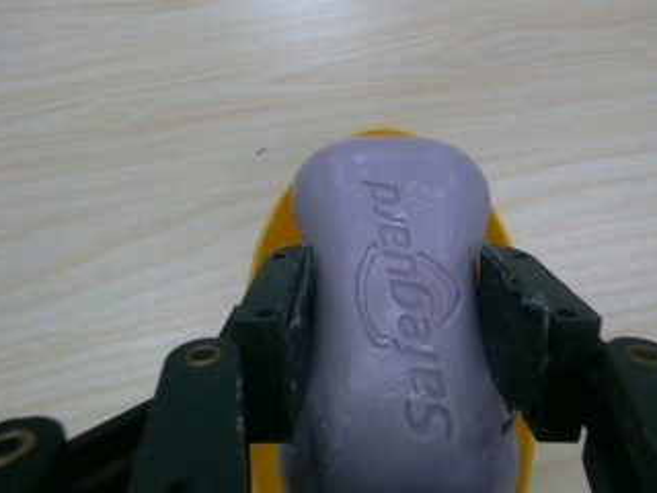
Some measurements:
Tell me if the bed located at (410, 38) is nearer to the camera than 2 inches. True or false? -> I don't see a bed.
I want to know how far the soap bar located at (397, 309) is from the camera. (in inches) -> It's about 3.4 inches away.
